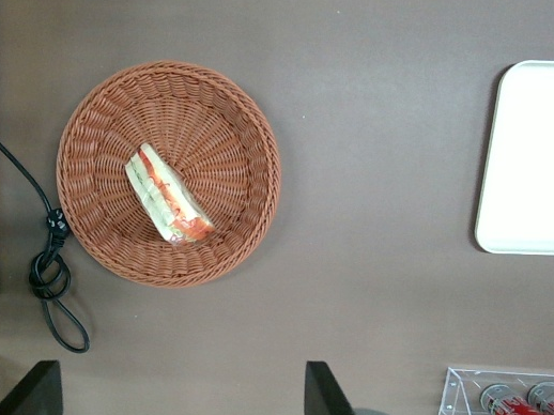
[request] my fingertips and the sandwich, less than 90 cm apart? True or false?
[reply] true
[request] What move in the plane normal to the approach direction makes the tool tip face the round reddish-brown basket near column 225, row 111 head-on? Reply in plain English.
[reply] 2.4 cm right and 15.0 cm up in the end effector's frame.
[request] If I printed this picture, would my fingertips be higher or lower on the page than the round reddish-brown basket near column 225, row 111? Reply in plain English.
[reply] The fingertips are lower in the picture.
